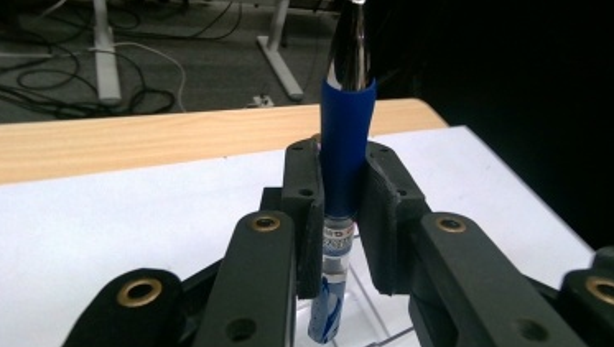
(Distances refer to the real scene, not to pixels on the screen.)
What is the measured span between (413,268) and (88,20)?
6.311ft

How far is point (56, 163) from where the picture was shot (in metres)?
0.343

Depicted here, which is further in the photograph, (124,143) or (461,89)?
(461,89)

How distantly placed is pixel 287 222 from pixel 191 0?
2.190 m

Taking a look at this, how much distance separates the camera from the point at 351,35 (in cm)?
7.9

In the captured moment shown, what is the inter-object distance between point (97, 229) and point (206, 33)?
1691 mm

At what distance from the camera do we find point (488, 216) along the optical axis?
43.5 cm

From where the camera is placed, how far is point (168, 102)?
53.78 inches

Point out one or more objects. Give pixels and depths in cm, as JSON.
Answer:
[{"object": "blue pen", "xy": [343, 147], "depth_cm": 9.4}]

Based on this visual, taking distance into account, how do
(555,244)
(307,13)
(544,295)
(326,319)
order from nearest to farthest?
(544,295) < (326,319) < (555,244) < (307,13)

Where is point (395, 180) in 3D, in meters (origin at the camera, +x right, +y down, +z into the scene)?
(0.022, 0.002, 0.090)

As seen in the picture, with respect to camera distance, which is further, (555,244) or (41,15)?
(41,15)

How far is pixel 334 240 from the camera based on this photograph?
0.118 meters

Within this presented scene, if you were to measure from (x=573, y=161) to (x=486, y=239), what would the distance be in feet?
3.344

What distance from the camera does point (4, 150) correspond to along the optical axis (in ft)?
1.109

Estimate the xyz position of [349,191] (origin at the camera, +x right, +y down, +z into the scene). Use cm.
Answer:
(1.2, 0.5, 10.3)

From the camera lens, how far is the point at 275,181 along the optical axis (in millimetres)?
377

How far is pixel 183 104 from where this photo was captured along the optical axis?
138.0cm
